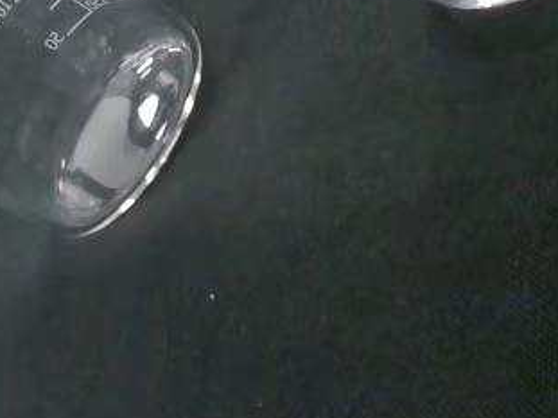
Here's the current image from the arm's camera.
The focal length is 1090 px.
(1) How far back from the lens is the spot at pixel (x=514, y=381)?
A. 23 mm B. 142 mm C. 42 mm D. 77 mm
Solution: B
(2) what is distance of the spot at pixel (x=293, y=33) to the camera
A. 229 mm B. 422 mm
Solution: A
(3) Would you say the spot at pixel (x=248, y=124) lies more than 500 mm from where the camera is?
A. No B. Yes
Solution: A
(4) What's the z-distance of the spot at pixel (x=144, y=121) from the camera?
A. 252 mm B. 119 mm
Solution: A
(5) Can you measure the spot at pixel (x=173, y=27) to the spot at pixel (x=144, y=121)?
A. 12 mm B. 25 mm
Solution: B
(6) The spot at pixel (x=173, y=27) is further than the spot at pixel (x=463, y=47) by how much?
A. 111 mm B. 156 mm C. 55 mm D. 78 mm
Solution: D
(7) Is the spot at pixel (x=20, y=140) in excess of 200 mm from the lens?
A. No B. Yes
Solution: B
